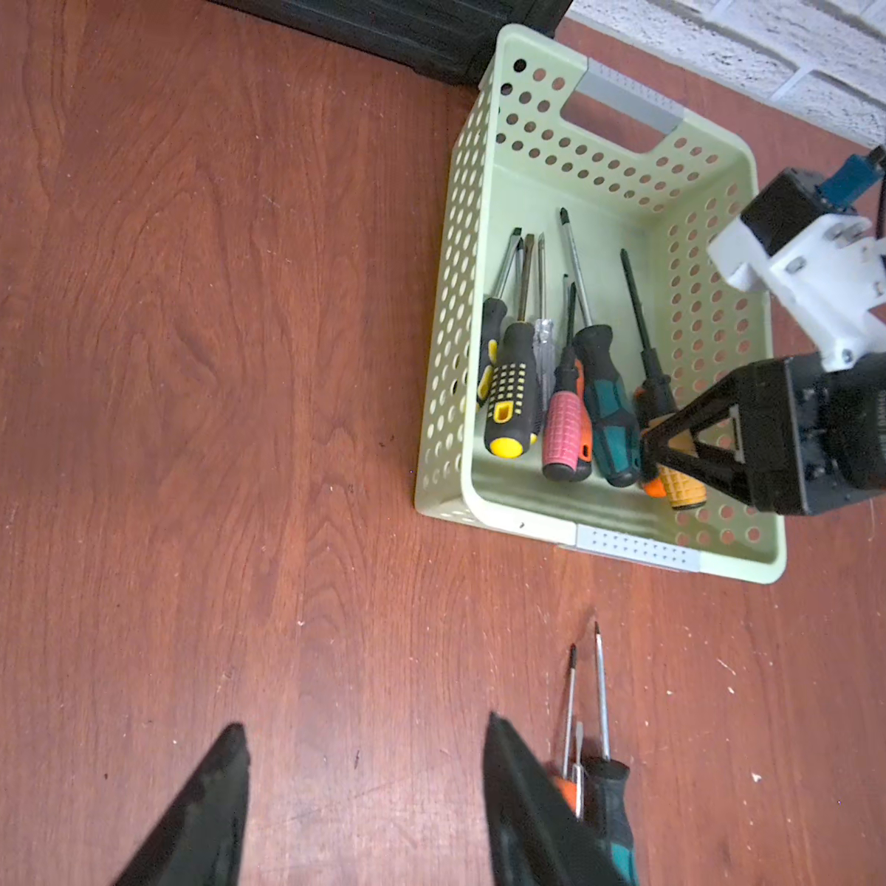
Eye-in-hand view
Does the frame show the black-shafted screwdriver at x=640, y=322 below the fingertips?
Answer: No.
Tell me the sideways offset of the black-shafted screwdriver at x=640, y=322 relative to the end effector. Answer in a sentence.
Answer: The side offset from the fingertips to the black-shafted screwdriver at x=640, y=322 works out to 21.6 centimeters to the right.
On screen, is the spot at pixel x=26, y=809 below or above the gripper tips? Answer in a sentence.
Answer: In the photo, the spot at pixel x=26, y=809 is below the gripper tips.
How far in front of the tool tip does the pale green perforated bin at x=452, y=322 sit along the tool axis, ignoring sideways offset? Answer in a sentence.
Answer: The along-axis distance from the fingertips to the pale green perforated bin at x=452, y=322 works out to 24.0 centimeters.
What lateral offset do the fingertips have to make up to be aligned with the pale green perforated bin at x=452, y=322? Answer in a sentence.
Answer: The left/right gap between the gripper fingers and the pale green perforated bin at x=452, y=322 measures 4.8 centimeters to the right.
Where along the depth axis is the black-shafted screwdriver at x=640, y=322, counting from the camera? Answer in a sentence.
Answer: The black-shafted screwdriver at x=640, y=322 appears at a camera distance of 40.1 centimeters.
